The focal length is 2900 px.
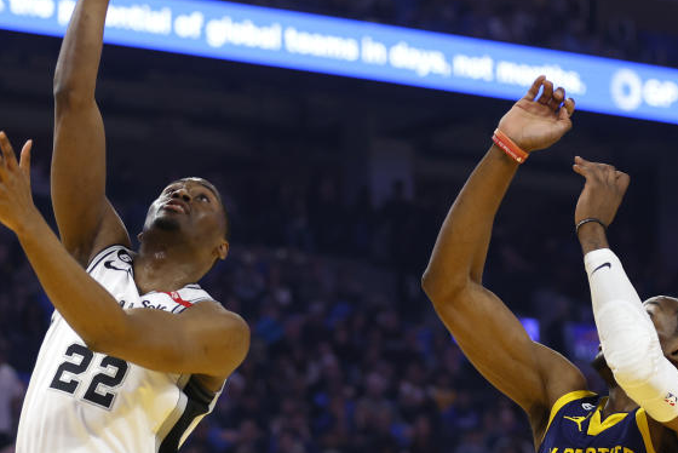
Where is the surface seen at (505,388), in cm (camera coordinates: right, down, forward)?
(42, 40, 723)

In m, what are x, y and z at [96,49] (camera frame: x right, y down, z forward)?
(-0.57, -0.41, 6.77)

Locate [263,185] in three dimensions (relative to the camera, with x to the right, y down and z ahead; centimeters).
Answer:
(-91, -49, 3475)

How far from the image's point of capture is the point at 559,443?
22.6 feet

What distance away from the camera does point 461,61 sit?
30227mm

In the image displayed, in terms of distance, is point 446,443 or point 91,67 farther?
point 446,443

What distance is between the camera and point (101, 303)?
220 inches

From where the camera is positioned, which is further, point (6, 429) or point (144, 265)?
point (6, 429)

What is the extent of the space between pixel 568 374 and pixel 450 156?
3087 centimetres

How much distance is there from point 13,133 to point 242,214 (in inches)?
150

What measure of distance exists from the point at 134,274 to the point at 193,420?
429 millimetres

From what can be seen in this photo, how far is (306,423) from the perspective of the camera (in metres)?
22.6

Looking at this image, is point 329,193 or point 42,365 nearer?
point 42,365

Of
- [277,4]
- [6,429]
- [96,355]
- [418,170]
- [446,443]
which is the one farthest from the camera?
[418,170]

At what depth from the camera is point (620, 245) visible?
116 ft

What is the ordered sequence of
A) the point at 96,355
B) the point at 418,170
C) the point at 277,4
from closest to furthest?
the point at 96,355
the point at 277,4
the point at 418,170

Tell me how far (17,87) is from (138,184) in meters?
1.92

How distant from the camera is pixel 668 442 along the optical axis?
21.8 feet

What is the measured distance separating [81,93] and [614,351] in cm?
144

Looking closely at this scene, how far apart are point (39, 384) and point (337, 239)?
24291 mm

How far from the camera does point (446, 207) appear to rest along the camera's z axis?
34977mm

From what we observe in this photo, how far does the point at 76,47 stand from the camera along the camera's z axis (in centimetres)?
674

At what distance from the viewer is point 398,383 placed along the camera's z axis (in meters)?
25.6
